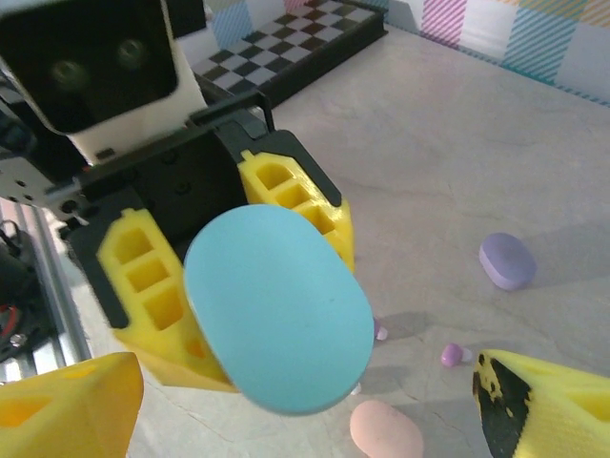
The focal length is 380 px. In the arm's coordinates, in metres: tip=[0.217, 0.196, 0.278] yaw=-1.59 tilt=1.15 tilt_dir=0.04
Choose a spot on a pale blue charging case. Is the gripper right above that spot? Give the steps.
Pale blue charging case: pixel (287, 316)
Spot straight below the gripper: (306, 371)
Error right in the picture ≈ -0.003 m
Error up in the picture ≈ 0.011 m
Picture right, in the arm's axes = (cos(yaw), sin(yaw)) = (cos(-1.59), sin(-1.59)) = (-0.019, -1.000)
Picture up, in the arm's axes = (-sin(yaw), cos(yaw)) = (1.000, -0.019)
Move = error right × picture right + error up × picture up = -0.003 × (-0.019, -1.000) + 0.011 × (1.000, -0.019) = (0.011, 0.003) m
New position = tip + move = (0.217, 0.196) + (0.011, 0.003) = (0.228, 0.199) m
Length of the move = √(0.011² + 0.003²) = 0.011 m
Lined up (within 0.02 m)? 0.011 < 0.02, so yes
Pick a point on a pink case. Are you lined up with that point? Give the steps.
Pink case: pixel (386, 432)
Spot straight below the gripper: (306, 371)
Error right in the picture ≈ 0.033 m
Error up in the picture ≈ 0.031 m, after correcting for the viewing angle (in raw pixels, the point is below the landing spot)
Picture right, in the arm's axes = (cos(yaw), sin(yaw)) = (cos(-1.59), sin(-1.59)) = (-0.019, -1.000)
Picture up, in the arm's axes = (-sin(yaw), cos(yaw)) = (1.000, -0.019)
Move = error right × picture right + error up × picture up = 0.033 × (-0.019, -1.000) + 0.031 × (1.000, -0.019) = (0.030, -0.034) m
New position = tip + move = (0.217, 0.196) + (0.030, -0.034) = (0.247, 0.162) m
Length of the move = √(0.030² + (-0.034)²) = 0.045 m
Lined up (within 0.02 m)? 0.045 ≥ 0.02, so no
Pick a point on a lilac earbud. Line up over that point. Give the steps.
Lilac earbud: pixel (453, 356)
Spot straight below the gripper: (306, 371)
Error right in the picture ≈ 0.100 m
Error up in the picture ≈ 0.091 m
Picture right, in the arm's axes = (cos(yaw), sin(yaw)) = (cos(-1.59), sin(-1.59)) = (-0.019, -1.000)
Picture up, in the arm's axes = (-sin(yaw), cos(yaw)) = (1.000, -0.019)
Move = error right × picture right + error up × picture up = 0.100 × (-0.019, -1.000) + 0.091 × (1.000, -0.019) = (0.089, -0.102) m
New position = tip + move = (0.217, 0.196) + (0.089, -0.102) = (0.306, 0.094) m
Length of the move = √(0.089² + (-0.102)²) = 0.135 m
Lined up already (within 0.02 m)? 0.135 ≥ 0.02, so no
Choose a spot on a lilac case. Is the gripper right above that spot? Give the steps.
Lilac case: pixel (505, 260)
Spot straight below the gripper: (306, 371)
Error right in the picture ≈ 0.169 m
Error up in the picture ≈ 0.174 m
Picture right, in the arm's axes = (cos(yaw), sin(yaw)) = (cos(-1.59), sin(-1.59)) = (-0.019, -1.000)
Picture up, in the arm's axes = (-sin(yaw), cos(yaw)) = (1.000, -0.019)
Move = error right × picture right + error up × picture up = 0.169 × (-0.019, -1.000) + 0.174 × (1.000, -0.019) = (0.171, -0.172) m
New position = tip + move = (0.217, 0.196) + (0.171, -0.172) = (0.388, 0.024) m
Length of the move = √(0.171² + (-0.172)²) = 0.243 m
Lined up (within 0.02 m)? 0.243 ≥ 0.02, so no
